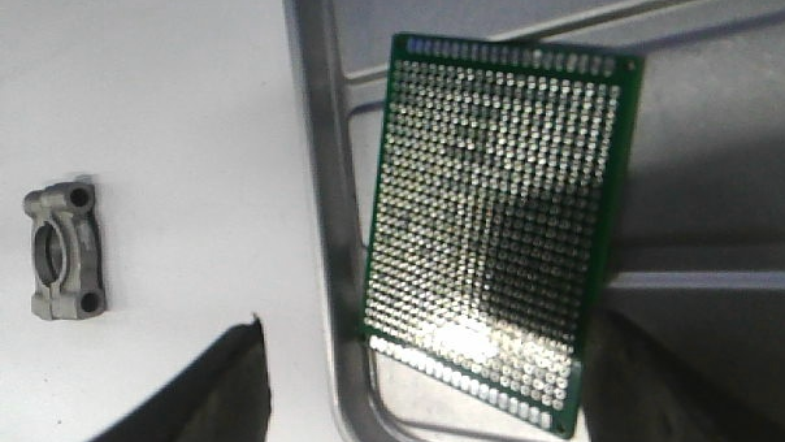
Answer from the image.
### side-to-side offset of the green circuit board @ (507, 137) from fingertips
right: 1.7 centimeters

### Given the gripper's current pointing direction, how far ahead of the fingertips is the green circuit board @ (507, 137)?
3.4 centimeters

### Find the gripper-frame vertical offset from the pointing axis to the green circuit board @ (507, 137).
up: 3.4 centimeters

